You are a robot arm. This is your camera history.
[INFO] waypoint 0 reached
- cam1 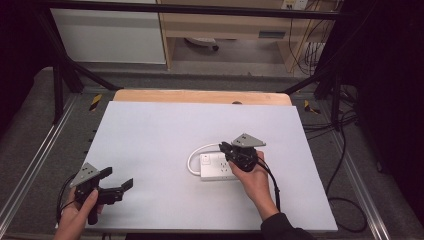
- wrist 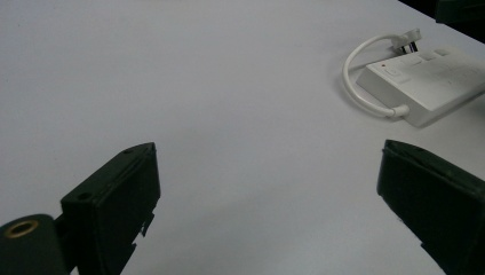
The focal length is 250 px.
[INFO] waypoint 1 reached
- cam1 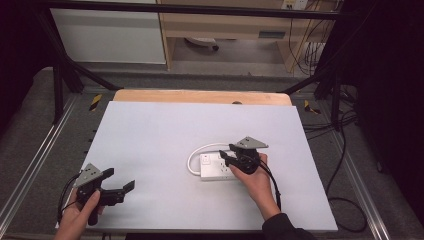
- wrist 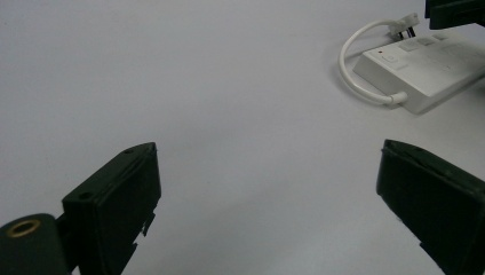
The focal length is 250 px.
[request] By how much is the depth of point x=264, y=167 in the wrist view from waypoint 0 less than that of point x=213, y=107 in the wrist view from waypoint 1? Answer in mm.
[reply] 30 mm.
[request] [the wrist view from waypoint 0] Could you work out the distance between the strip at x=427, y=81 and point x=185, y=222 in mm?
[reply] 306 mm.
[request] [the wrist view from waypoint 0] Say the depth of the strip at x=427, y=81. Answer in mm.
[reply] 286 mm.
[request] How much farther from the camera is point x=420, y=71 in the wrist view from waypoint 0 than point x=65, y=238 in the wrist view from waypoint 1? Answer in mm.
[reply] 241 mm.
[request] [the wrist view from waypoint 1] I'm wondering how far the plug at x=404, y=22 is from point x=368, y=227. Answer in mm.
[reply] 327 mm.
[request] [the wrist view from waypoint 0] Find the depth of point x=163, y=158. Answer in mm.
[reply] 182 mm.
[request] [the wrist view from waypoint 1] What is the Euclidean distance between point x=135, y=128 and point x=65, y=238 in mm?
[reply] 145 mm.
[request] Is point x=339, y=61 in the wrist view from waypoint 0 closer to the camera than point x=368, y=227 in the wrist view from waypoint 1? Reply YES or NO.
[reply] NO.
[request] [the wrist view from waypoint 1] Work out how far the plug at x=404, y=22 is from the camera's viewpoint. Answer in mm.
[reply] 352 mm.
